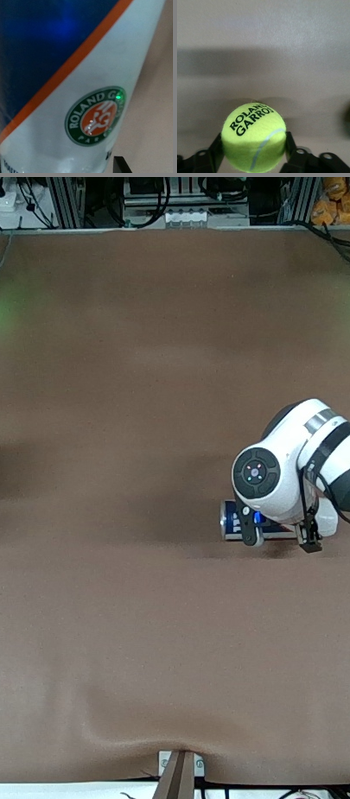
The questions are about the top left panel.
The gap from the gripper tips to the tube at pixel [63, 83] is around 4.7 in.
